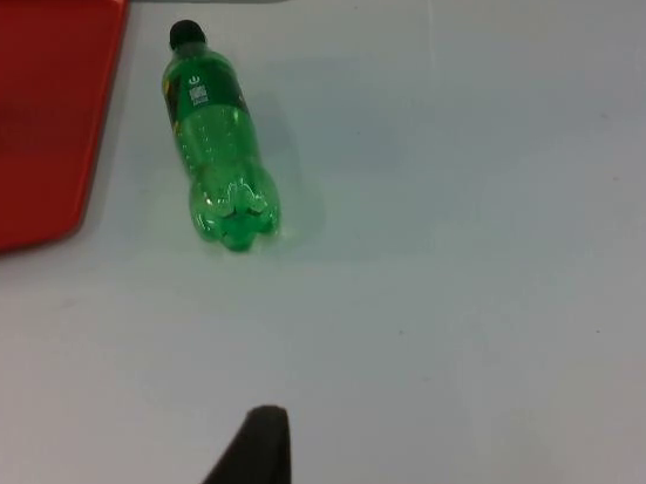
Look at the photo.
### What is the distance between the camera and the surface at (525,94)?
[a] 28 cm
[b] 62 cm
[b] 62 cm

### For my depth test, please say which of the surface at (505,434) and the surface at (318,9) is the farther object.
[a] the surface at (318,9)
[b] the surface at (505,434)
[a] the surface at (318,9)

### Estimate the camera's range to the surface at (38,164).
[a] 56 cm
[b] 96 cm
[a] 56 cm

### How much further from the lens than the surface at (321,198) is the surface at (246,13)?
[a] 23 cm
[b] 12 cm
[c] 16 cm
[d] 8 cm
[c] 16 cm

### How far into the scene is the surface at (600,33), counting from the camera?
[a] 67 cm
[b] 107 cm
[a] 67 cm

